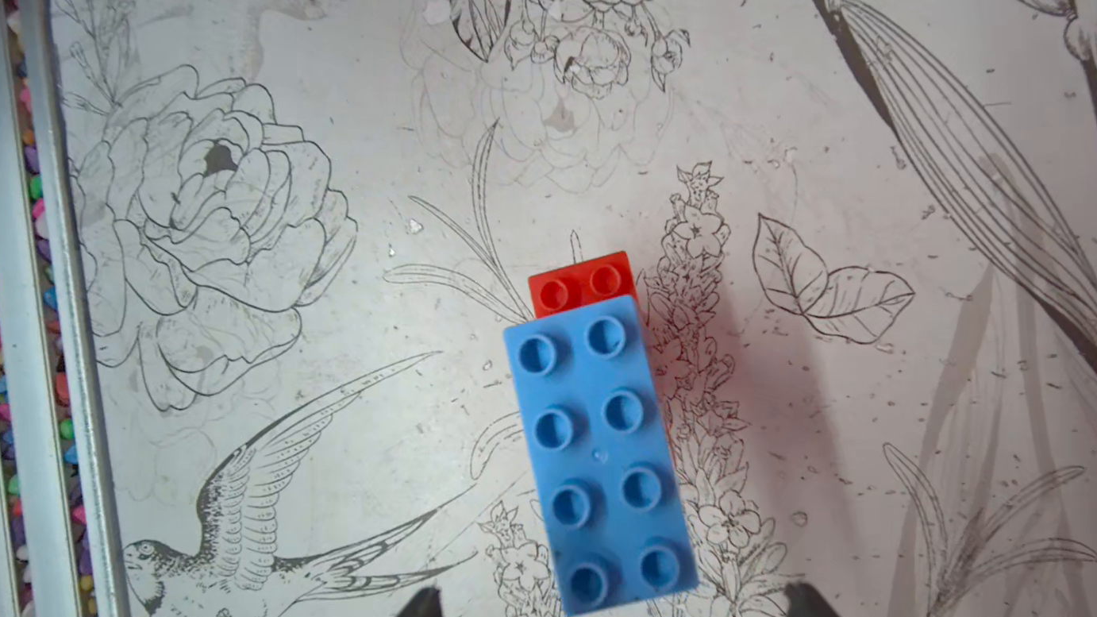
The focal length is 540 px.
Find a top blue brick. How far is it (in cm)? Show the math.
Pixel: (598, 445)
Opposite edges: (533, 470), (667, 440)
Apparent size = √((667 - 533)² + (470 - 440)²) = 137 px
Real size ≈ 3.1 cm
Depth = focal length × real size / apparent size = 540 × 3.1 / 137 = 12.2 cm
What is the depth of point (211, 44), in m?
0.241
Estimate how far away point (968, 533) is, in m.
0.205
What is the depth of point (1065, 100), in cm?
20.8
